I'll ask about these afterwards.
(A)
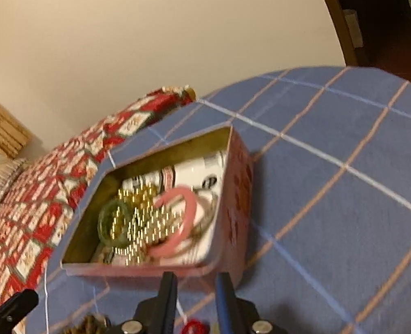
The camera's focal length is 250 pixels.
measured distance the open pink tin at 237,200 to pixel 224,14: 130.7 cm
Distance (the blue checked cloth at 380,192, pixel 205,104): 30.8 cm
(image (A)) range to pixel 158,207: 26.3 cm
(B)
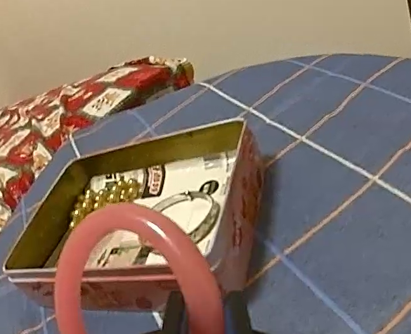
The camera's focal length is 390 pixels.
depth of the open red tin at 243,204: 26.8 cm
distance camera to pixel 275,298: 22.6 cm
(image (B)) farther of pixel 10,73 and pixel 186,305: pixel 10,73
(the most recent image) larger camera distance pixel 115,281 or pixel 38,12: pixel 38,12
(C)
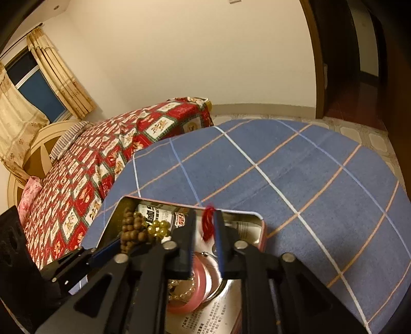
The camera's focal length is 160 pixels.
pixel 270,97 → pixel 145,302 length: 139.1 cm
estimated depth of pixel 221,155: 24.3 cm
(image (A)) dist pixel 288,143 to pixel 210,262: 15.8 cm
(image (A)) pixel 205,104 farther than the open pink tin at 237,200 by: 21.1 cm
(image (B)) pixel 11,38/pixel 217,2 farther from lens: pixel 11,38
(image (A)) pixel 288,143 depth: 25.1 cm
